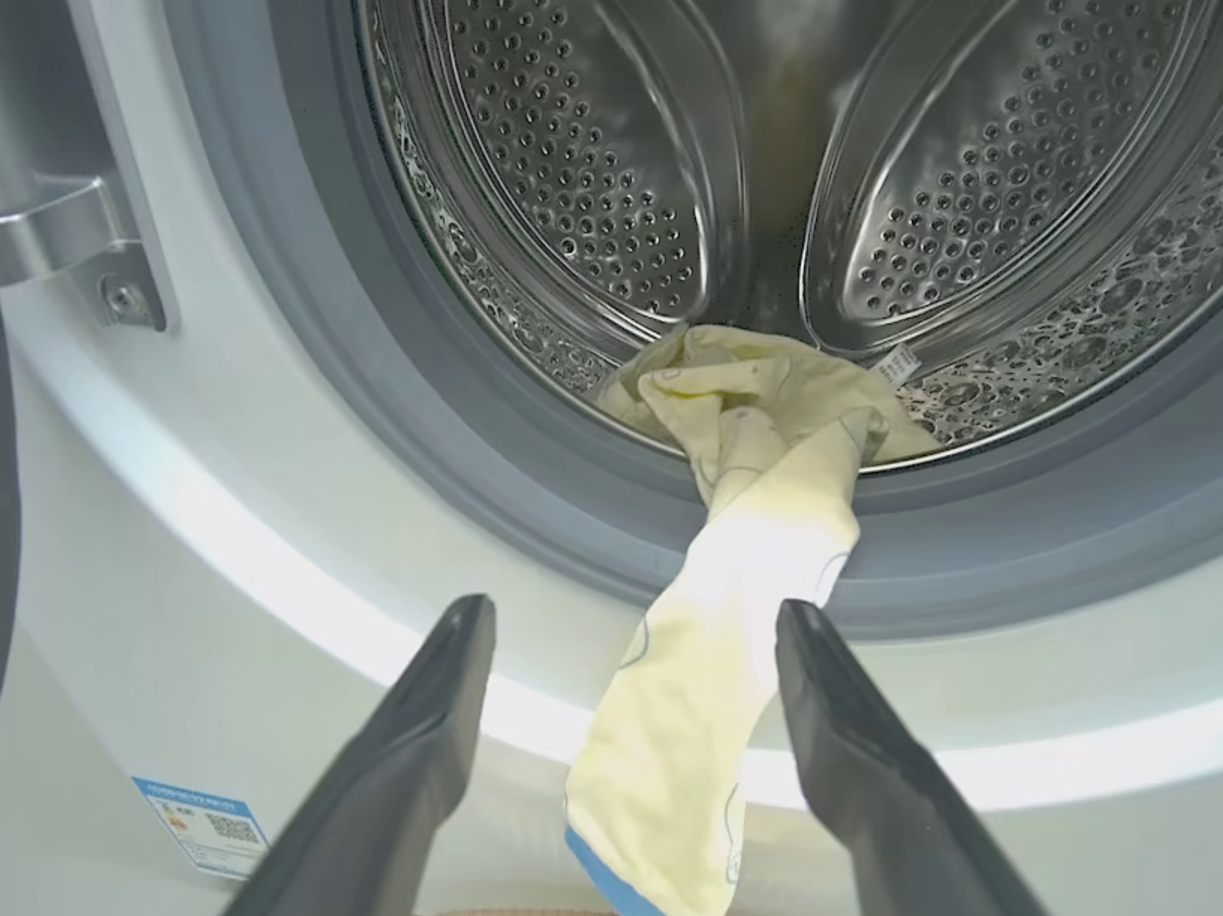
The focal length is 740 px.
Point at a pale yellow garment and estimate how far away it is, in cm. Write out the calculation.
Location: (776, 413)
Edges: (580, 836), (801, 344)
Span in the image = √((801 - 580)² + (836 - 344)²) = 539 px
Actual span ≈ 21.3 cm
Depth = focal length · actual span / span in the image = 740 · 21.3 / 539 = 29.2 cm
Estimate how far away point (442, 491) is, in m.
0.227
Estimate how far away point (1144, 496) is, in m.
0.219
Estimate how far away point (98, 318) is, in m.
0.200
